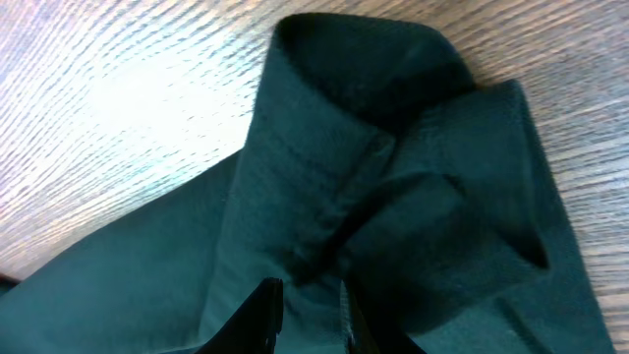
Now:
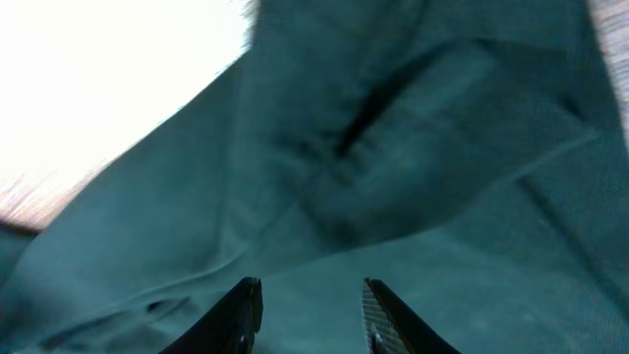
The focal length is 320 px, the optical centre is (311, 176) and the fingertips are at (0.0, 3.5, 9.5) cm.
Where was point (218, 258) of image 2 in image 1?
[199, 333]
